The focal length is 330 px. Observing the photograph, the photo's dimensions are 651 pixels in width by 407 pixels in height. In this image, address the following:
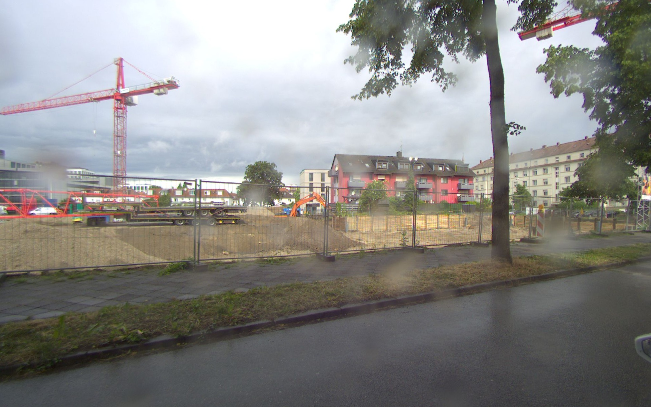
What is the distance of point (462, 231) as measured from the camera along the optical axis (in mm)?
48691

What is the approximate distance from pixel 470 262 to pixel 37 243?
1827 centimetres

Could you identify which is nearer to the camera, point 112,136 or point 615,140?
point 615,140

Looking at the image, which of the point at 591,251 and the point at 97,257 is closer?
the point at 591,251

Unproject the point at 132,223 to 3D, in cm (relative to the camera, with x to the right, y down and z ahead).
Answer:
(-1763, 150, 3014)

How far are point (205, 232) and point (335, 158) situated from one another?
5075 cm

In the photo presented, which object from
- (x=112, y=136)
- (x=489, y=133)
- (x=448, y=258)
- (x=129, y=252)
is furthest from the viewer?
(x=112, y=136)

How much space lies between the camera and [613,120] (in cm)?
1666

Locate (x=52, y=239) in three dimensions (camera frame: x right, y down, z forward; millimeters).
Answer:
(-13613, 1588, 16496)

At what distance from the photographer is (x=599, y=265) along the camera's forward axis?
9.13 metres

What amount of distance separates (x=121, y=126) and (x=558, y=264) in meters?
91.0

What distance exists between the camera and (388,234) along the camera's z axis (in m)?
42.7

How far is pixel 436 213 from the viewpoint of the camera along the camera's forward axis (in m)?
61.7

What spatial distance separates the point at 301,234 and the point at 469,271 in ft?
87.8

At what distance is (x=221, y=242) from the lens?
3023 cm

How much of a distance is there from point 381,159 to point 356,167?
21.2 feet

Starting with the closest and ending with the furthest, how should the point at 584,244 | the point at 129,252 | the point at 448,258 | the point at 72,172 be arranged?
the point at 72,172 < the point at 448,258 < the point at 584,244 < the point at 129,252

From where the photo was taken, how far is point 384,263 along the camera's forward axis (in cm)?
858

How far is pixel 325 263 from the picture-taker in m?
8.49

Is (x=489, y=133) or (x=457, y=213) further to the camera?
(x=457, y=213)

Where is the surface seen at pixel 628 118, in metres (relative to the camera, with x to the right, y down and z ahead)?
(14.24, -3.99, 15.81)

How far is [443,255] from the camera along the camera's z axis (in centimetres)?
970

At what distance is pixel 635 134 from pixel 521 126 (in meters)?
12.0
